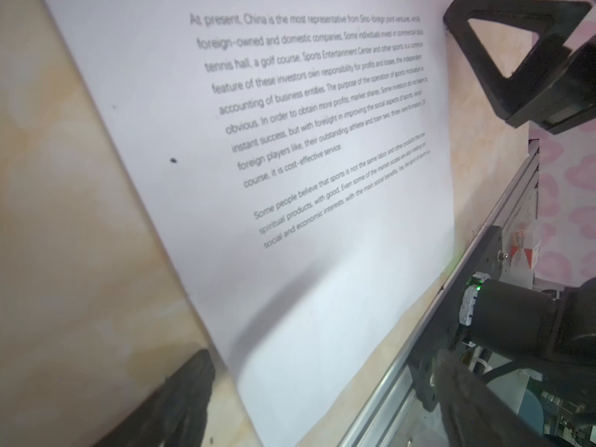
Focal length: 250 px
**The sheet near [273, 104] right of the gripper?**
no

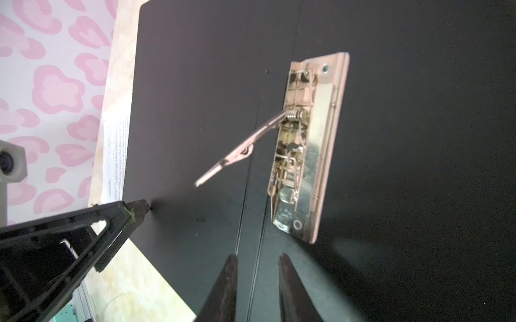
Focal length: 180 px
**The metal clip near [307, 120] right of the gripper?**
yes

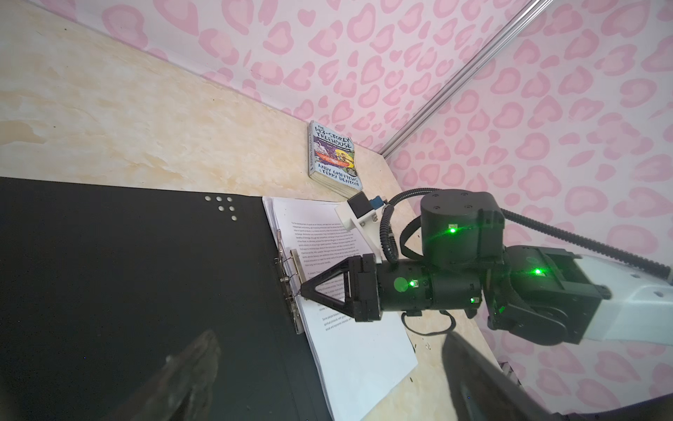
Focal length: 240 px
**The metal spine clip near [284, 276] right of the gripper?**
no

